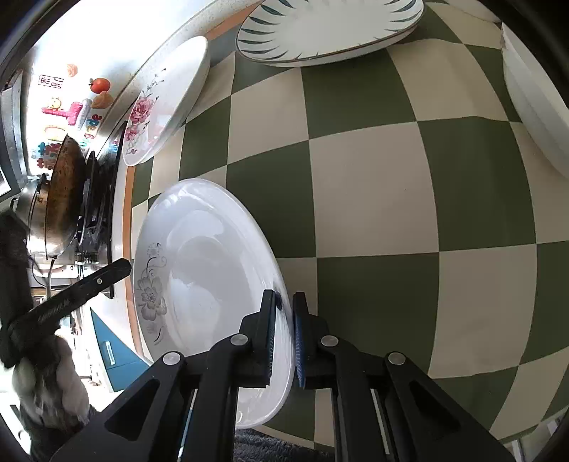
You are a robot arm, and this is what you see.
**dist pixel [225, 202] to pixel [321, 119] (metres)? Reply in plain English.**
It comes to 0.087 metres.

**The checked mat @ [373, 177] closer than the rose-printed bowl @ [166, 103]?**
Yes.

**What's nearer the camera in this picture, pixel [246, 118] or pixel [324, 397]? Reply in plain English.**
Going with pixel [324, 397].

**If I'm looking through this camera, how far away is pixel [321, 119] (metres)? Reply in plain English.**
The depth is 0.136 metres.

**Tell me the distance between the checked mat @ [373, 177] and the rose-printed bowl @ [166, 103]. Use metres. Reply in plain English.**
Approximately 0.312 metres.

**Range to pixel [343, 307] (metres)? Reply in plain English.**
It's roughly 0.128 metres from the lens.

